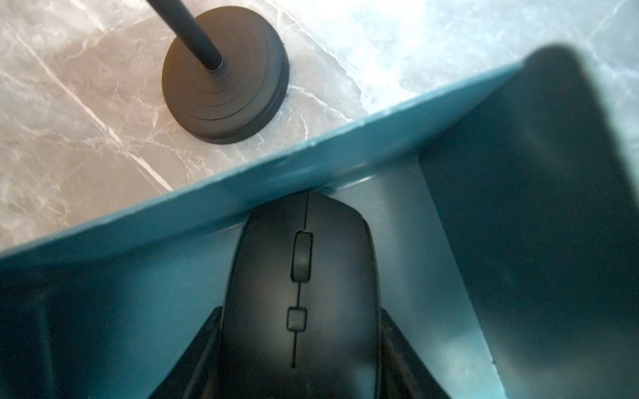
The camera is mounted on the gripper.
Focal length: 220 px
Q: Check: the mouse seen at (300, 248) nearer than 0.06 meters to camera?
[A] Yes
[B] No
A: B
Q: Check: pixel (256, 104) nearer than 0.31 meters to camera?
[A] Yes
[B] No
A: A
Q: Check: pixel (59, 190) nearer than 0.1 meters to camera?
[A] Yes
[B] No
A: B
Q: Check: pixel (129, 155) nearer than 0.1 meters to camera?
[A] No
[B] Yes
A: A
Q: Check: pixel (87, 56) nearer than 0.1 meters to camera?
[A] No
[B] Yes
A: A
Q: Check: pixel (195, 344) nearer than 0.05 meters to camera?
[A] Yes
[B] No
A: B
